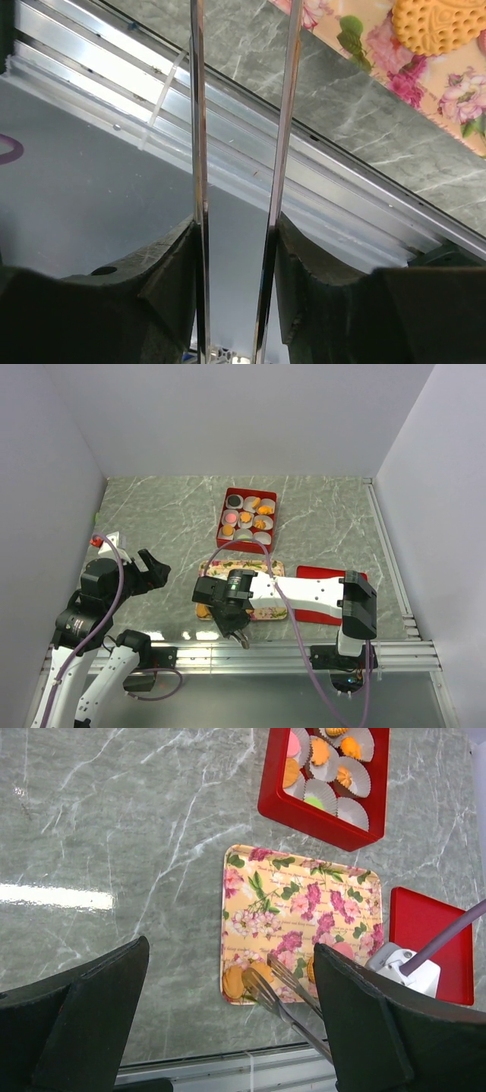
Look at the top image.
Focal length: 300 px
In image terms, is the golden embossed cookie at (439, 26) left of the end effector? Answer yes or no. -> no
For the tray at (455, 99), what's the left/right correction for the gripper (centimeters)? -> right 14
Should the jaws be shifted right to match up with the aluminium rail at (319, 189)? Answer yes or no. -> yes
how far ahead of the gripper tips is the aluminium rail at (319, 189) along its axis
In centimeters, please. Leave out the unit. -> 9
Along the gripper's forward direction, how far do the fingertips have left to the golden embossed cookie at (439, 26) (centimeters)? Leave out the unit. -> 8
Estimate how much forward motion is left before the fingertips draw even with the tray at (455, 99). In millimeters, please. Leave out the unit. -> 86
